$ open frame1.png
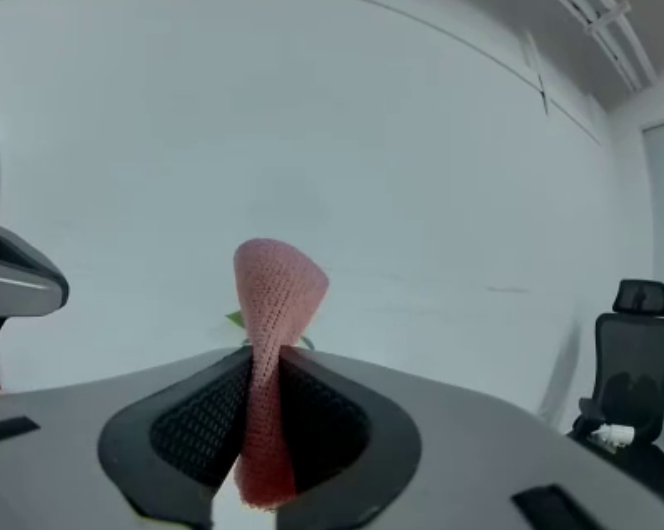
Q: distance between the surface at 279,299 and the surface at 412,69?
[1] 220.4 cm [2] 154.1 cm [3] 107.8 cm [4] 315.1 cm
[3]
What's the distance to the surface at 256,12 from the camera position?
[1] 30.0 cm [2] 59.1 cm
[2]
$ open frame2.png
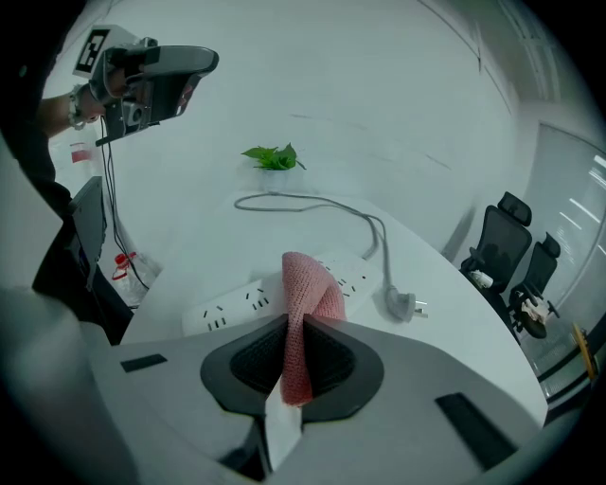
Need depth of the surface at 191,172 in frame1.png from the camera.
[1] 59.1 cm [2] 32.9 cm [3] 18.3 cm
[1]
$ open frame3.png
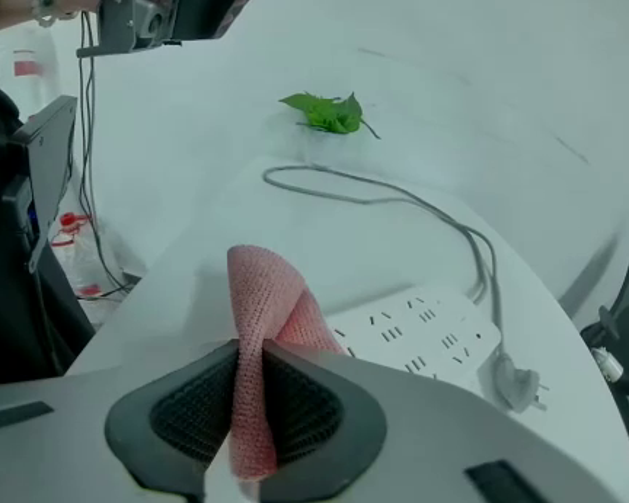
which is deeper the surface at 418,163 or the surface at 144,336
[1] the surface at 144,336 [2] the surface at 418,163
[2]
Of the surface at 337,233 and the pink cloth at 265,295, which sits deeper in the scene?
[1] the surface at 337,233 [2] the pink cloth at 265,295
[1]
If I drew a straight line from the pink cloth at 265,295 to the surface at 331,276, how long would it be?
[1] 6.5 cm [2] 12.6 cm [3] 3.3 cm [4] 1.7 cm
[2]
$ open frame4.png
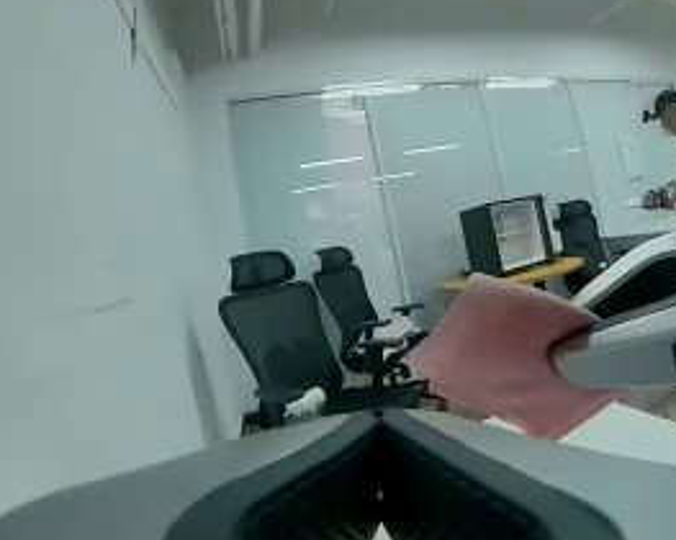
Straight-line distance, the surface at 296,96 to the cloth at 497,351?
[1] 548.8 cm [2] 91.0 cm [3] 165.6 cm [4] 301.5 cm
[4]
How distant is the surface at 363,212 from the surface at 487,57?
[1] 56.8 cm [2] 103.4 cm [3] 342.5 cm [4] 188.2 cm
[4]
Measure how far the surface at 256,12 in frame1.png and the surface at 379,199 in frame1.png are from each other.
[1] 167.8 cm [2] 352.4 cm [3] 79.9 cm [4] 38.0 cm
[3]
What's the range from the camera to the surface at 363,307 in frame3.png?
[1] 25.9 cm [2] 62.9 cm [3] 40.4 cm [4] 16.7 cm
[4]
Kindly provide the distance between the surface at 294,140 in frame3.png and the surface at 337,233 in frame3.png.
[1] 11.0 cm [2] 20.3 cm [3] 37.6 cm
[3]
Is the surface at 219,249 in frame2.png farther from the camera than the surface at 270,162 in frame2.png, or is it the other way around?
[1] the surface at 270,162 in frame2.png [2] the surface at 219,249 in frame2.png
[1]
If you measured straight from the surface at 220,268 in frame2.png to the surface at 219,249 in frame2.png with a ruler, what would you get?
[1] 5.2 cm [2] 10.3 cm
[1]
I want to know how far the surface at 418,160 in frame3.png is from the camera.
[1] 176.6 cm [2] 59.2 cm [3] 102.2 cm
[2]
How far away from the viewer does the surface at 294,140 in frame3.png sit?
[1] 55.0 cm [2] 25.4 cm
[1]
